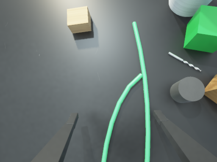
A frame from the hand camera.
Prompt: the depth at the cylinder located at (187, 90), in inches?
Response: The depth is 6.3 in.

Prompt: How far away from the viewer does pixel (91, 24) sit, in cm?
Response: Pixel (91, 24) sits about 22.9 cm away.

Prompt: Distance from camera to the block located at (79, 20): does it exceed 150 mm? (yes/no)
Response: yes

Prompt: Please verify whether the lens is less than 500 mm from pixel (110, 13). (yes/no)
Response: yes

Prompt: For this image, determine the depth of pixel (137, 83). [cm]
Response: 19.9 cm.

